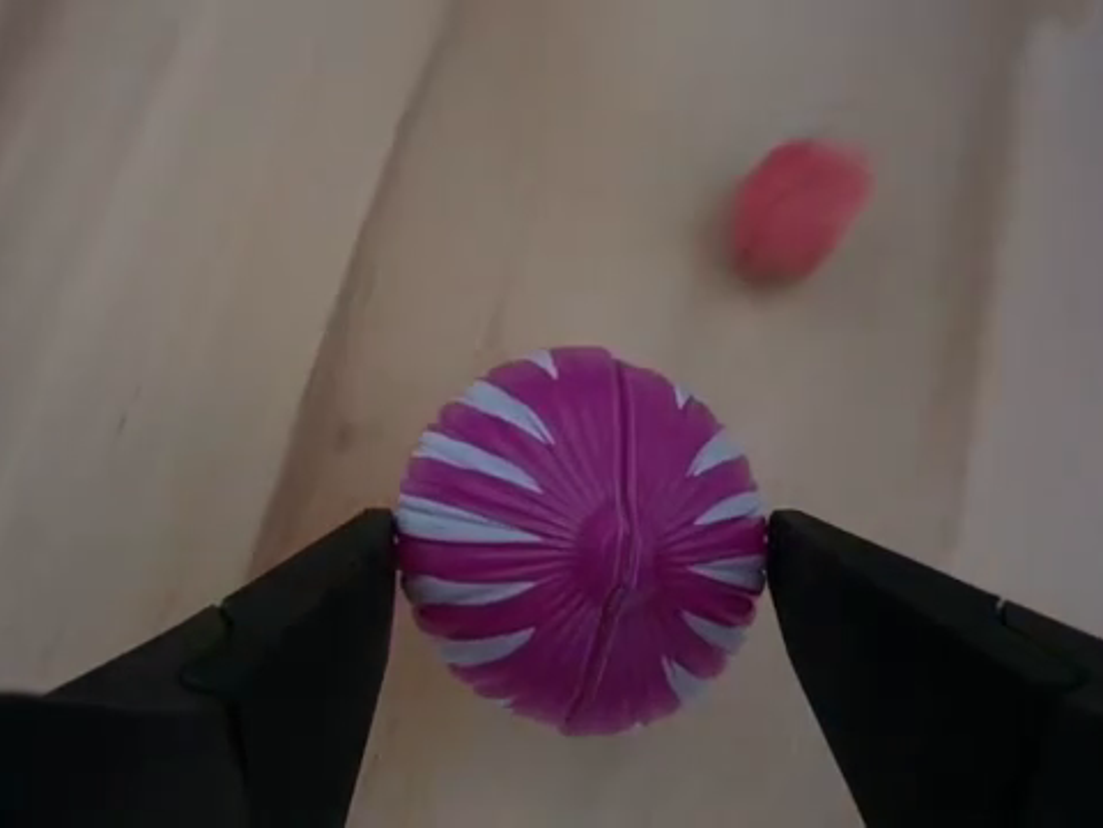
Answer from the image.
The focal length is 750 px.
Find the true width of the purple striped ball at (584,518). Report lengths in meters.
0.05 meters
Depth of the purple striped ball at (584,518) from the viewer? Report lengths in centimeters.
10 centimeters
